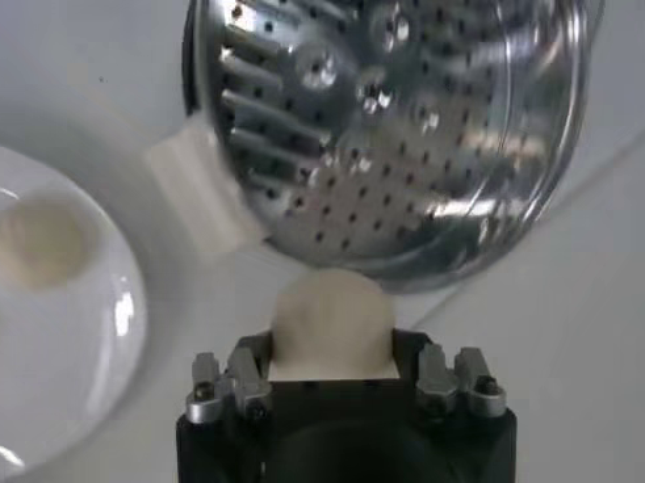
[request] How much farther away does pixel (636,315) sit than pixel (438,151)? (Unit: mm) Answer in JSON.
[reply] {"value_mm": 358}
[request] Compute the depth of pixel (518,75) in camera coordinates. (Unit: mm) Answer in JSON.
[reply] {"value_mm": 380}
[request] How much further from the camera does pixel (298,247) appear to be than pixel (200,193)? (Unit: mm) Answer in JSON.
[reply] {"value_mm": 78}
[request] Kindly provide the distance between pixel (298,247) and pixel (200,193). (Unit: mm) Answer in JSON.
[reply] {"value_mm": 102}
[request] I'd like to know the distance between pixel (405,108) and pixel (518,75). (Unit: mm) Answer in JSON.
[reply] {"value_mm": 107}
